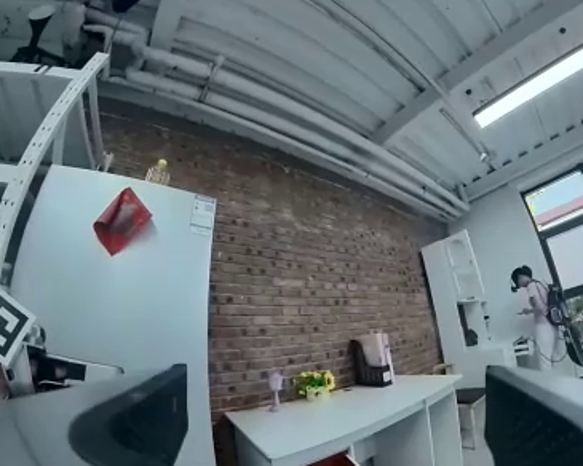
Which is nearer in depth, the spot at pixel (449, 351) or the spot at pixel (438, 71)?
the spot at pixel (438, 71)

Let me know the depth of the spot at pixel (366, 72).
1.75 m

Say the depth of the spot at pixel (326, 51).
1.62 m

